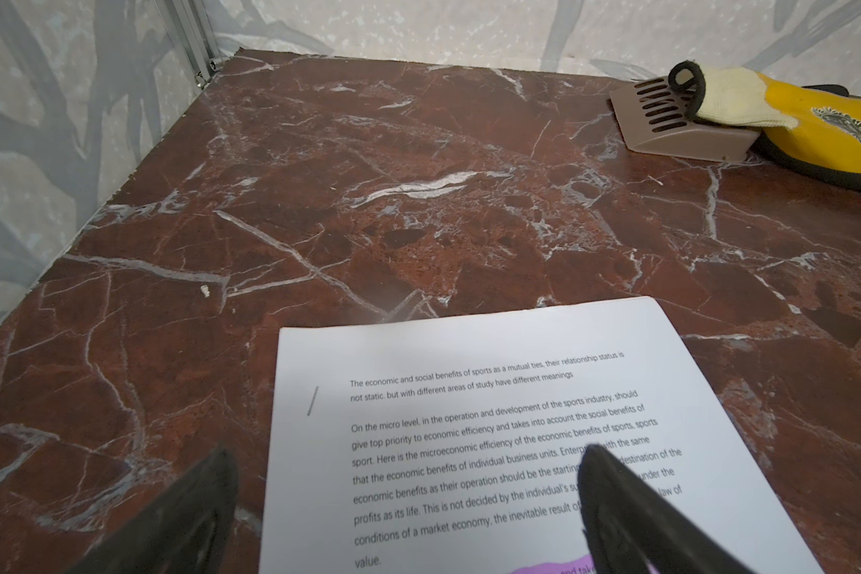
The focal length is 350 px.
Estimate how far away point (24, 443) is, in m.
0.154
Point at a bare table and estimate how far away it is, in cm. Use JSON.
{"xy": [394, 201], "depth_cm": 24.8}
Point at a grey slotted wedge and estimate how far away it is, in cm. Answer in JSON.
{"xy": [673, 115], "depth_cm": 28.5}
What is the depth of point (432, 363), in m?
0.179
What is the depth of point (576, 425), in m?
0.163
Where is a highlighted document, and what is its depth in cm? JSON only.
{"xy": [474, 346], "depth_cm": 18.5}
